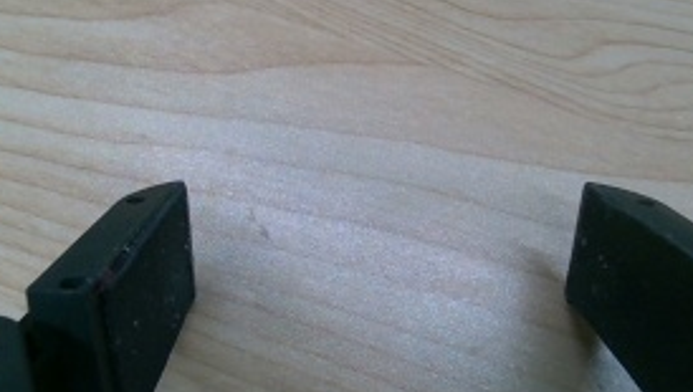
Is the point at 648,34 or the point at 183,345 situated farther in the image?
the point at 648,34

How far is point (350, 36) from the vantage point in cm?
13.5

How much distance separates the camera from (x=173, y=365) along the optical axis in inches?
3.83

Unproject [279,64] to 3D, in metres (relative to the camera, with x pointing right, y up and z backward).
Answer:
(-0.016, 0.031, -0.130)

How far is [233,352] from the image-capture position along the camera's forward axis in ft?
0.323

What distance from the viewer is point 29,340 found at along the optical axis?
0.061m

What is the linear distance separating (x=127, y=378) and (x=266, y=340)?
0.116 ft

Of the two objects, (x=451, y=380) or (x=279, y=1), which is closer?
(x=451, y=380)

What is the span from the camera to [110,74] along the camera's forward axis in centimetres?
12.8

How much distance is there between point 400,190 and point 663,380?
0.191ft

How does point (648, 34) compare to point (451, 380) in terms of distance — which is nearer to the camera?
point (451, 380)

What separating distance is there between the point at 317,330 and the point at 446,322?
24mm

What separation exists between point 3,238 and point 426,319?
0.277 feet

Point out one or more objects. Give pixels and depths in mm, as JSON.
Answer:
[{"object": "table", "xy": [408, 49], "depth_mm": 133}]

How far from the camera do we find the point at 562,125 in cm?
12.3

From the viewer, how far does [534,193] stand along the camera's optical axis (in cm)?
11.5

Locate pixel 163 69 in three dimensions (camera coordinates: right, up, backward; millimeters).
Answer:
(-43, 30, -129)

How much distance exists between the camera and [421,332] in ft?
0.330
